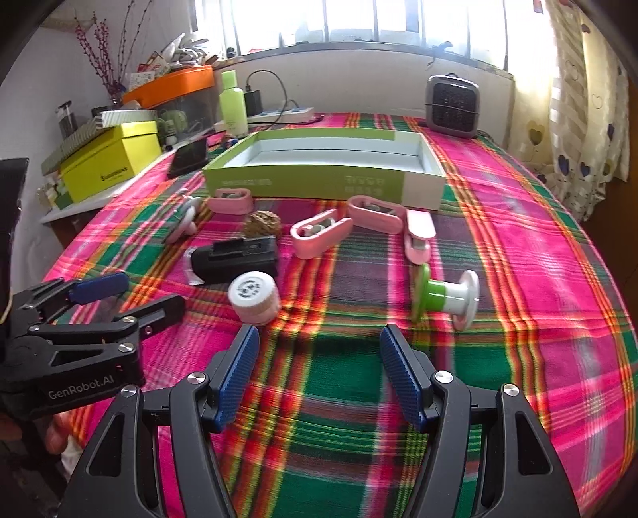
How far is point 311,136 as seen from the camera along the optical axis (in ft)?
1.024

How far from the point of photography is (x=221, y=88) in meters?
0.599

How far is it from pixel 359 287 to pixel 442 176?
0.124 m

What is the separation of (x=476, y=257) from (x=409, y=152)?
204mm

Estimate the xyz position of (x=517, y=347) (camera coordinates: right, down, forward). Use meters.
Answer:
(0.120, 0.048, 0.104)

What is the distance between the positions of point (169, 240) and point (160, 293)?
51 millimetres

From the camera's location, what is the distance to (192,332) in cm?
13.4

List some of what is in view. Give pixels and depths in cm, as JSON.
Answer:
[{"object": "green-and-white plastic spool", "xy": [445, 297], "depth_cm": 11.2}]

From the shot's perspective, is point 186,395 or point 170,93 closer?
point 186,395

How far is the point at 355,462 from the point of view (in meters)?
0.080

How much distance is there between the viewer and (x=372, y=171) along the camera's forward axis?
193mm

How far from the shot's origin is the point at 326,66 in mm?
526

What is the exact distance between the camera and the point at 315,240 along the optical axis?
0.163 m

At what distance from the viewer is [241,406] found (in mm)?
103

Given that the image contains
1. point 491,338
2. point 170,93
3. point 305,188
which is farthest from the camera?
point 170,93

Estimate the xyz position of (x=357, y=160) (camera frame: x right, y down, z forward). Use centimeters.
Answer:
(5.1, -13.5, 28.8)

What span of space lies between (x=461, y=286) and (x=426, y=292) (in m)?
0.023

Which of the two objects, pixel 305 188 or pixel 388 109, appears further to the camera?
pixel 388 109
